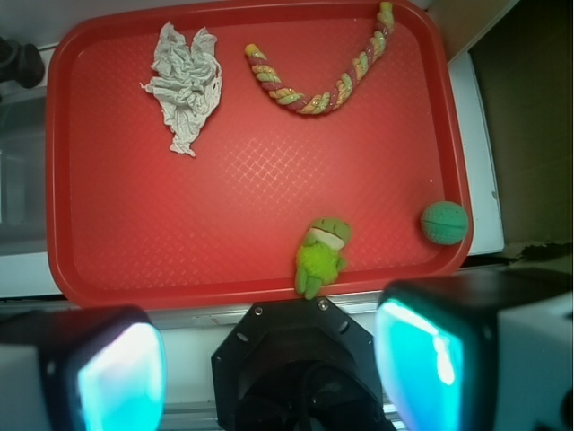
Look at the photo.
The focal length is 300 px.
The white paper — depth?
~11.5 inches
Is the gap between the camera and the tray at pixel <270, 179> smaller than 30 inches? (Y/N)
Y
